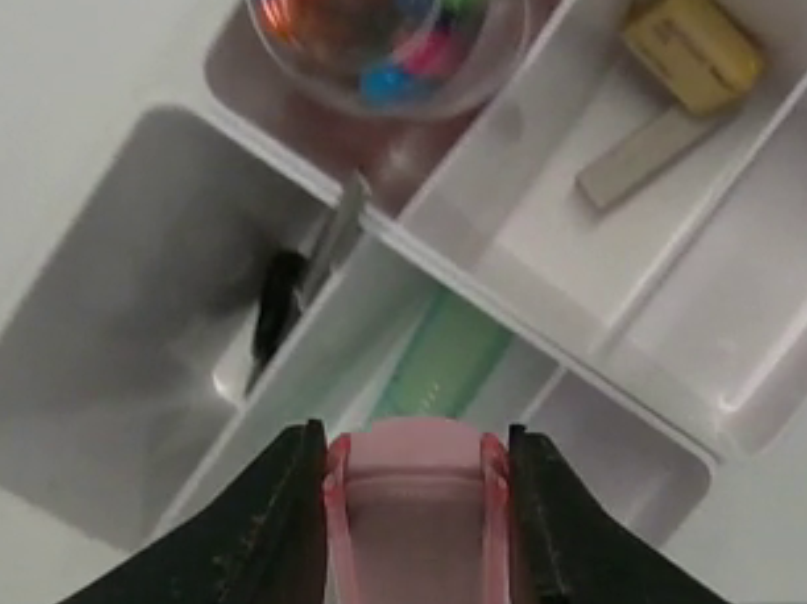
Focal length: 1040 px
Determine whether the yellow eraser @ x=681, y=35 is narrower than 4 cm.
yep
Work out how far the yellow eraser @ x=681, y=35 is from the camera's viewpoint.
27 cm
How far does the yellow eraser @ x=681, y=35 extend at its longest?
3 cm
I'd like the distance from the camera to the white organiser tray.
32 cm
